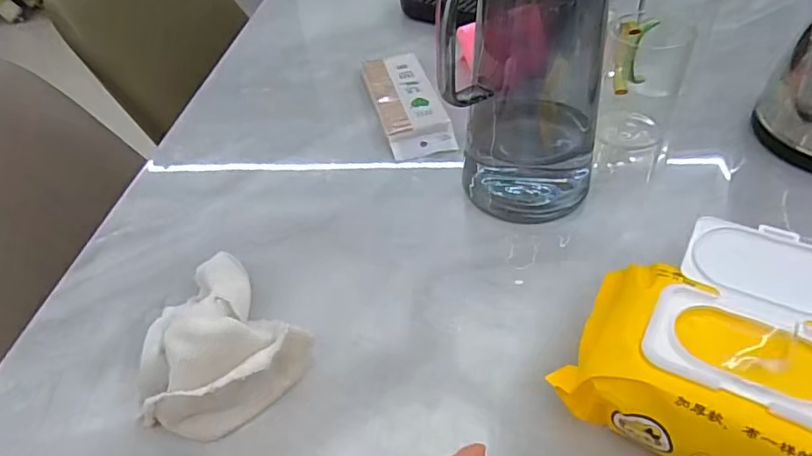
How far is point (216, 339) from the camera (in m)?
0.314
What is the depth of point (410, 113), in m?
0.553
